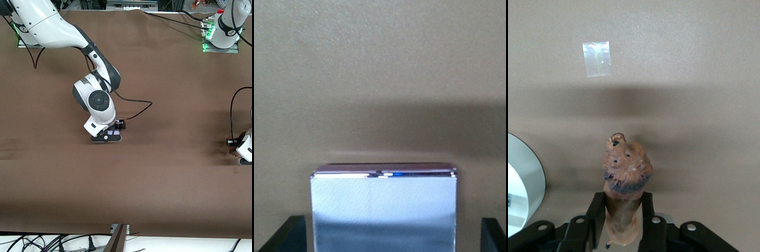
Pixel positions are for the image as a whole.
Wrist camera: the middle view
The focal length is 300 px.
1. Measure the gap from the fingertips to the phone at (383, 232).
13mm.
